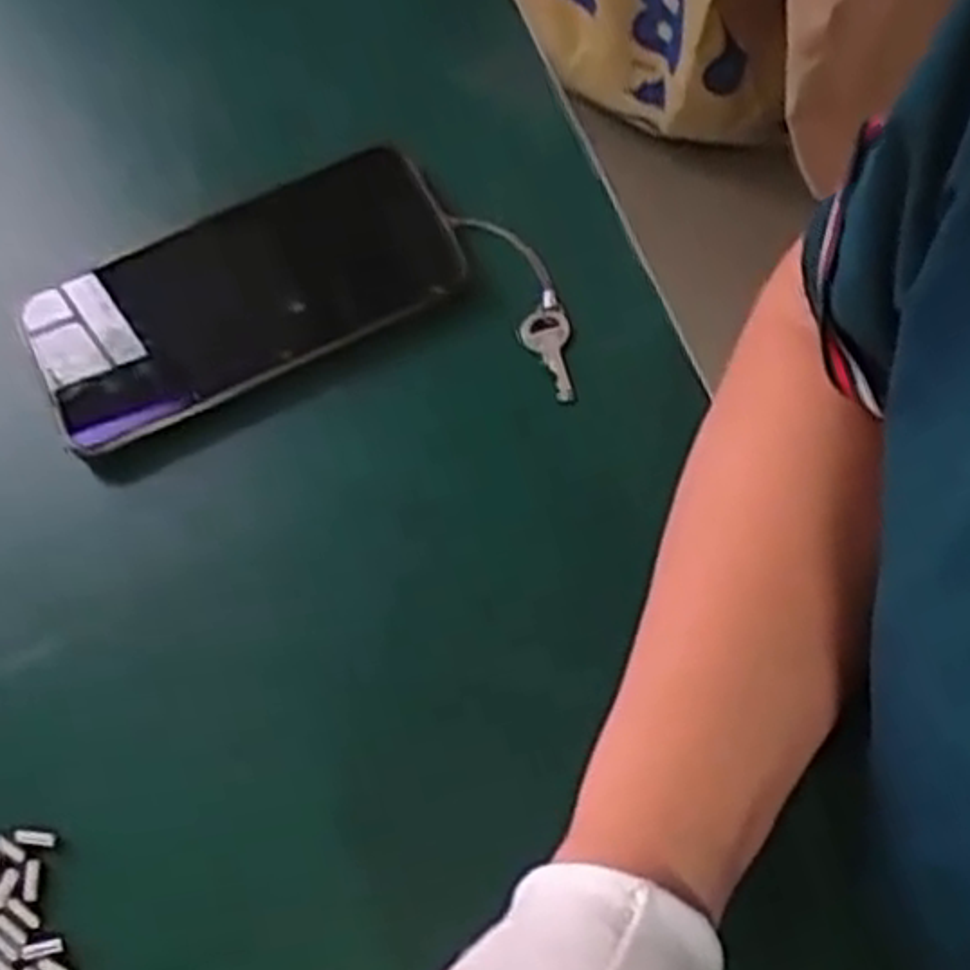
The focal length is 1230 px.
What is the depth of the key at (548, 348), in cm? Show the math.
Opposite edges: (525, 317), (576, 398)
True span: about 3.6 cm
Span in pixels = sqrt((576 - 525)^2 + (398 - 317)^2) = 96 px
Distance from the camera = focal length * true span / span in pixels = 1230 * 3.6 / 96 = 46.1 cm
